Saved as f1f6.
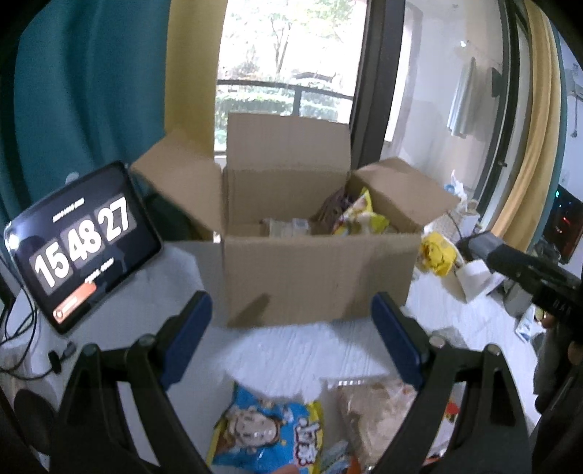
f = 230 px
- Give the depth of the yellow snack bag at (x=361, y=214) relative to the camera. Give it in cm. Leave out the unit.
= 32.6
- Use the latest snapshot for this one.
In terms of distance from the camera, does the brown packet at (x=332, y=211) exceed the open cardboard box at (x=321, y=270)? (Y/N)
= Y.
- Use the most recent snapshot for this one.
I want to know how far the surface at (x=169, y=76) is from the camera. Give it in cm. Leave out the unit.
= 22.6
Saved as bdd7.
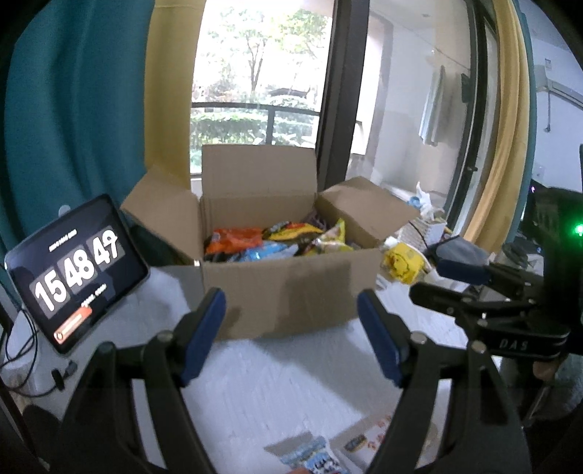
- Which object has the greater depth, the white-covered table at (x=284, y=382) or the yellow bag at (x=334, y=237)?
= yellow bag
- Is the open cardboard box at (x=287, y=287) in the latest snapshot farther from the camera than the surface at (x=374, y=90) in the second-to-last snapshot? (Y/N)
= N.
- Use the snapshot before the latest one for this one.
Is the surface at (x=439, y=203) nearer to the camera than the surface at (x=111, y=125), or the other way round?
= surface at (x=111, y=125)
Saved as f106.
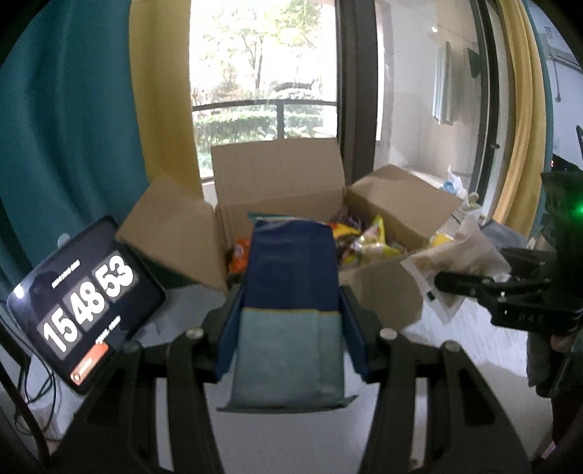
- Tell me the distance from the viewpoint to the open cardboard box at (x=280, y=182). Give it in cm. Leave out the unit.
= 41.4
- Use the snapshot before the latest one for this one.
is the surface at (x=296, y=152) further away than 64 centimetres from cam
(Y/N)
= N.
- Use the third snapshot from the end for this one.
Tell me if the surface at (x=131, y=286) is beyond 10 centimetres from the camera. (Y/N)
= Y.
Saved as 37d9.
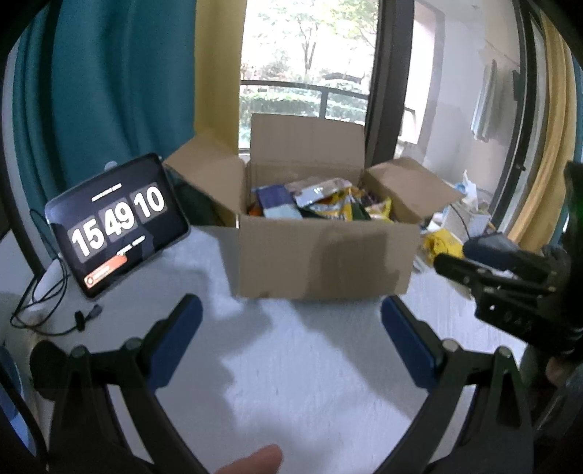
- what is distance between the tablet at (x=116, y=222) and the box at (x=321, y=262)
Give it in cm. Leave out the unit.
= 33.3
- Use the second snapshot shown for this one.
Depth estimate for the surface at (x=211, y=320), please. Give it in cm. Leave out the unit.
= 9.5
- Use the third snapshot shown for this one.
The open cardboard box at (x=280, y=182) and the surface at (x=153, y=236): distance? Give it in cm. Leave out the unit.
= 27.4
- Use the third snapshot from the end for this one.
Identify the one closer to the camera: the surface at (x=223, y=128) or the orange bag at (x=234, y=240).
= orange bag at (x=234, y=240)
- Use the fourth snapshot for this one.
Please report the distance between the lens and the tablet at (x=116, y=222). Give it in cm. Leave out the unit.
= 28.8
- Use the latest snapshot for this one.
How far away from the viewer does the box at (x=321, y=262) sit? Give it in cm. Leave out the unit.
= 28.1
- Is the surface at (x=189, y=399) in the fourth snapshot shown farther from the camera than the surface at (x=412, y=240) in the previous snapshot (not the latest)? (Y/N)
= N.
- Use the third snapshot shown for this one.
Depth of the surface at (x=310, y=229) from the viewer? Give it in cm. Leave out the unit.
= 13.1
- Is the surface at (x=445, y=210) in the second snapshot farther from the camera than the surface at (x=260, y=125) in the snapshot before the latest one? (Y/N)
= N.
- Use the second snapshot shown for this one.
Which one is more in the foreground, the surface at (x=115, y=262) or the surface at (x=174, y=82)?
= surface at (x=174, y=82)
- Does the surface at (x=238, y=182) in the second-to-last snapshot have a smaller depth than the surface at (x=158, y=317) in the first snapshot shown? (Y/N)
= N.
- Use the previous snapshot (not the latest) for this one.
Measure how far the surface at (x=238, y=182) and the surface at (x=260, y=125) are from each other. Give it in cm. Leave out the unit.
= 112.0
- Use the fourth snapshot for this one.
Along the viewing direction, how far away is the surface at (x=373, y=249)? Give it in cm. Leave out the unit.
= 28.7
